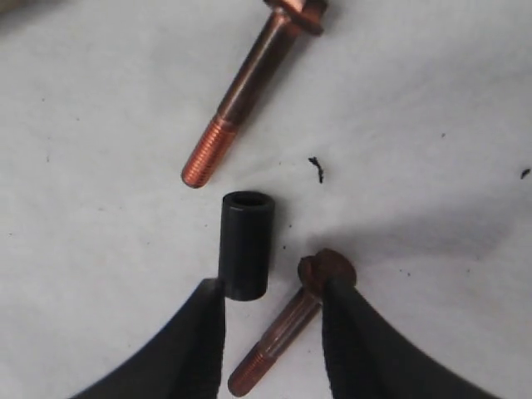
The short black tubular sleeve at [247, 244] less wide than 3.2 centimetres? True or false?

True.

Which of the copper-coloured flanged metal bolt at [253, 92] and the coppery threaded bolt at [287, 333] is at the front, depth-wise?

The copper-coloured flanged metal bolt.

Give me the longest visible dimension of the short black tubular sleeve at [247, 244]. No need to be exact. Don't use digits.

Four centimetres.

